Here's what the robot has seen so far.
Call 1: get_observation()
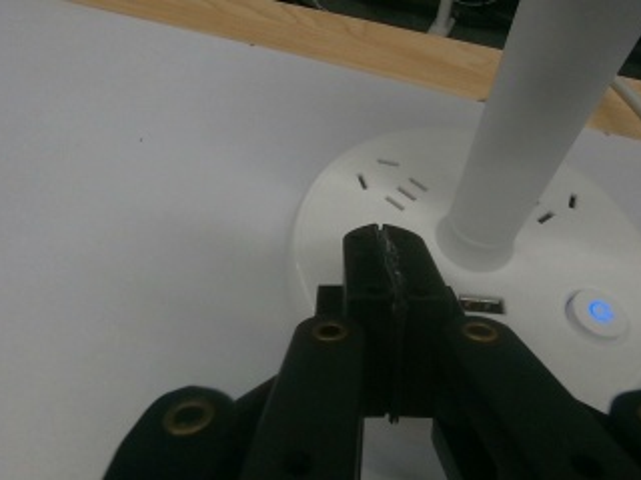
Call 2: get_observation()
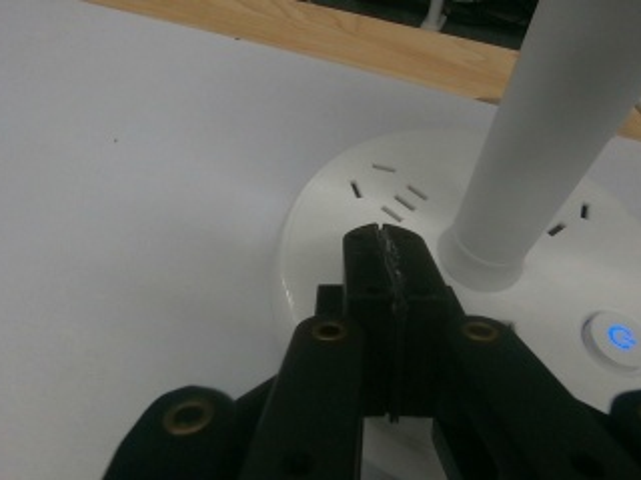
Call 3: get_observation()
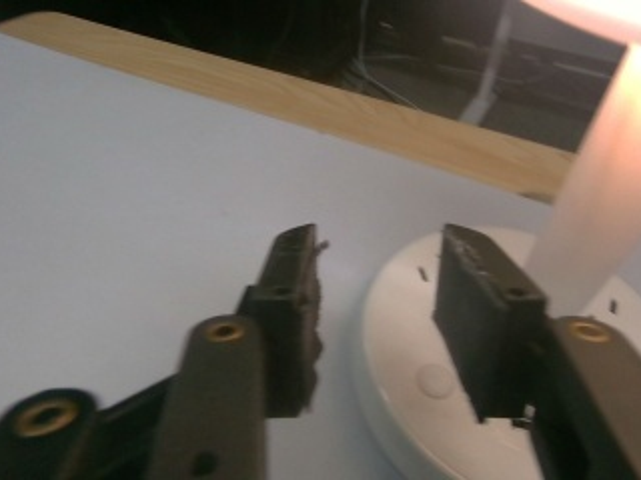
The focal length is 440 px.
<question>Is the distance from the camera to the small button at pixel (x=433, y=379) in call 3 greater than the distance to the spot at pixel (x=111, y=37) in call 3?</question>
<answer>no</answer>
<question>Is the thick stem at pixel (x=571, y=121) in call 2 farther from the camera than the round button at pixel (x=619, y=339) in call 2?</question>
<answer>no</answer>
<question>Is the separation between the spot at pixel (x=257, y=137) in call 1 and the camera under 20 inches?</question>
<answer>yes</answer>
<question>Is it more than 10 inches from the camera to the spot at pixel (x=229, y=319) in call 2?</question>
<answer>no</answer>
